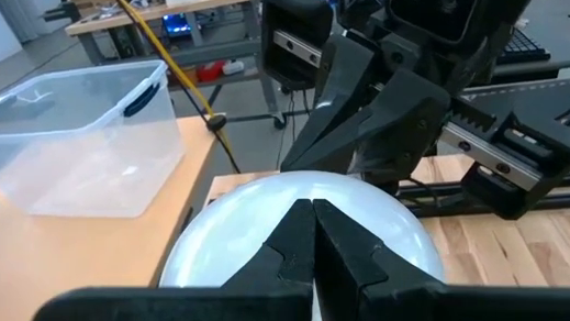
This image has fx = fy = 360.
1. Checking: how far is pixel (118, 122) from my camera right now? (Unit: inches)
Relative to the camera, pixel (118, 122) sits at a depth of 29 inches.
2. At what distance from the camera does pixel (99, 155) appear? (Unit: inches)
The photo places pixel (99, 155) at a depth of 29 inches.
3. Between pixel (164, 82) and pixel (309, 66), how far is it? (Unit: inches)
The 3D distance between pixel (309, 66) and pixel (164, 82) comes to 28 inches.
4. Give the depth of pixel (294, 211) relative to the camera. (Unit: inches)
Along the camera's viewing axis, pixel (294, 211) is 4 inches out.
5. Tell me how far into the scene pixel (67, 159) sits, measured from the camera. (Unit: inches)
Measured from the camera, pixel (67, 159) is 30 inches away.
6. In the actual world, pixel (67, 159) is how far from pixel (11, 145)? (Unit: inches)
Measured point to point, pixel (67, 159) and pixel (11, 145) are 5 inches apart.
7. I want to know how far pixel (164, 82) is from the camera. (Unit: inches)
Pixel (164, 82) has a depth from the camera of 34 inches.
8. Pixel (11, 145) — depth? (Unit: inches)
The range from the camera to pixel (11, 145) is 29 inches.
